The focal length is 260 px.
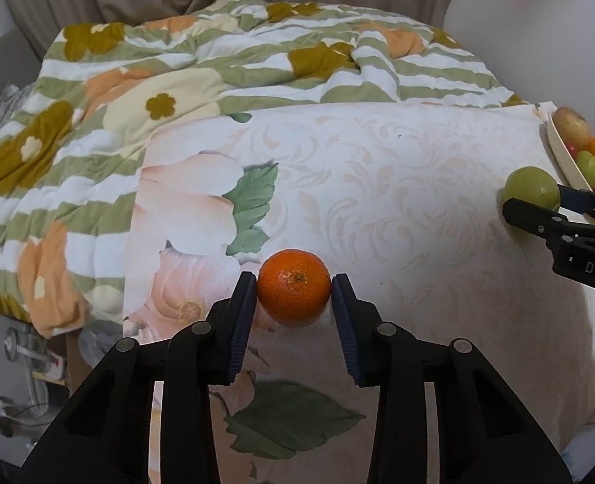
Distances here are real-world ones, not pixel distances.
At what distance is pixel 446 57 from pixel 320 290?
0.94 m

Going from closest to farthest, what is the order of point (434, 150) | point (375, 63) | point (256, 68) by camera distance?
1. point (434, 150)
2. point (375, 63)
3. point (256, 68)

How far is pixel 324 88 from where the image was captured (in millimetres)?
457

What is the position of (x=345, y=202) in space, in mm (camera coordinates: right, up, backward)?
(31, 25, -165)

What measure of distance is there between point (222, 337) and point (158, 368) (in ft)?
0.08

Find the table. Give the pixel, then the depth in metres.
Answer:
[423, 191], 0.171 metres

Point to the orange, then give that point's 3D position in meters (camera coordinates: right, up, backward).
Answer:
(294, 299), at (-0.001, -0.025, -0.112)

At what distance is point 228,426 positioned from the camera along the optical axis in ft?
0.36

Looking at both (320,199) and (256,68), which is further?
(256,68)

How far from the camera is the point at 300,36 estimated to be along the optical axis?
0.57 m

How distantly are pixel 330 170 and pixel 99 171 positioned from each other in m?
0.48

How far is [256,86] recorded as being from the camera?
1.585ft

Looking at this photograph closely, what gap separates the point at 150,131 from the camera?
427 mm

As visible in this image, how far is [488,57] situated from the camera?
0.68 meters

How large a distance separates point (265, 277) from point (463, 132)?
0.23 meters

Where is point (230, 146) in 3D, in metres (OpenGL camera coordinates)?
(-0.051, 0.071, -0.180)

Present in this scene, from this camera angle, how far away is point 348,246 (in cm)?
15.3

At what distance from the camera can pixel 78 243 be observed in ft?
1.09

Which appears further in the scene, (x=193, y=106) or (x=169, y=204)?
(x=193, y=106)
